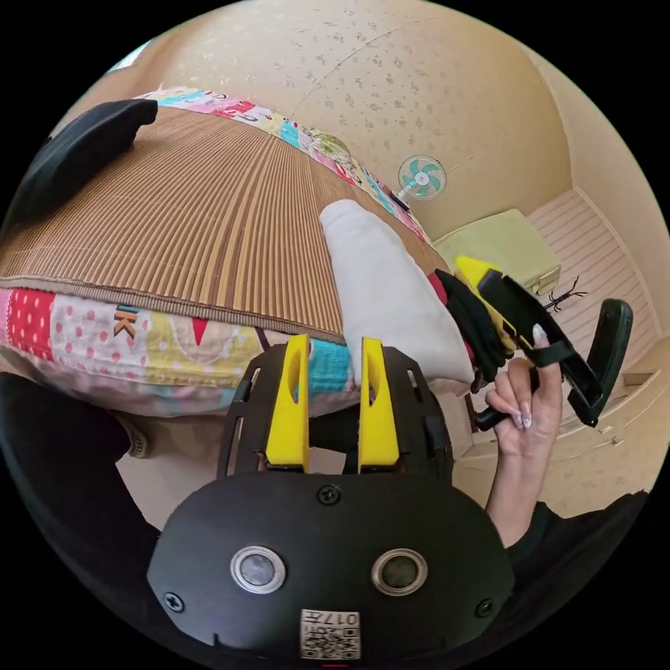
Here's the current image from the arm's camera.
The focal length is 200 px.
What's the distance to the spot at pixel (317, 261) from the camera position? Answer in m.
0.356 m.
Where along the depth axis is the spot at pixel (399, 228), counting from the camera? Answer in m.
1.011 m.
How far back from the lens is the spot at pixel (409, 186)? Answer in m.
1.448 m.
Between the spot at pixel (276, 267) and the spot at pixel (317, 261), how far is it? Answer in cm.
10.6 cm.
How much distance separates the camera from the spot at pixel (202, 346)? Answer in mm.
178 mm.
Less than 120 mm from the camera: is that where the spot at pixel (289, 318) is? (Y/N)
N.
